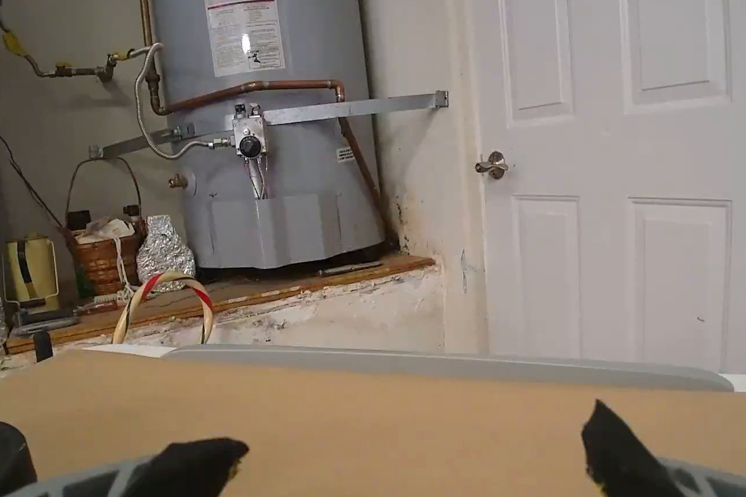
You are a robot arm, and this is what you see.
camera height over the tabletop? 14.8 cm
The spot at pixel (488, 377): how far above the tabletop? 0.0 cm
